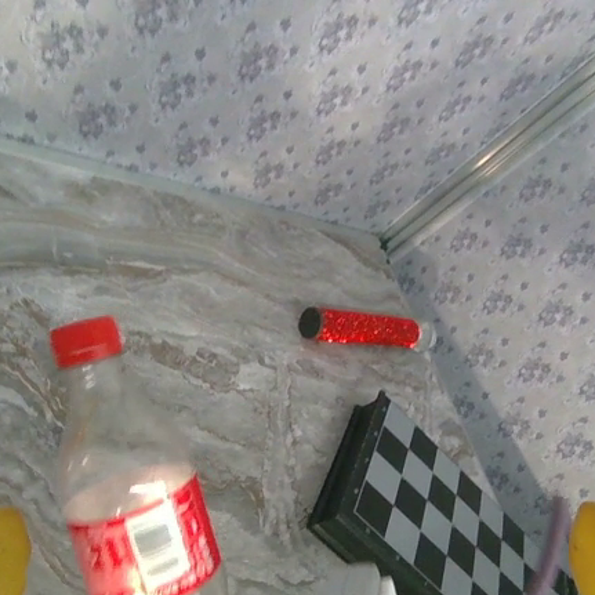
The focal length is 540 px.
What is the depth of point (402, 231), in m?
0.921
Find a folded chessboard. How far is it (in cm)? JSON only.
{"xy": [461, 518], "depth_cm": 58.5}
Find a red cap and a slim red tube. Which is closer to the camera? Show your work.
Red cap: at (89, 338), depth ≈ 23.6 cm
Slim red tube: at (362, 327), depth ≈ 66.1 cm
Comparison: 23.6 < 66.1
Closer: red cap
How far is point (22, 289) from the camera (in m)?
0.438
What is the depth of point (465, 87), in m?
0.679
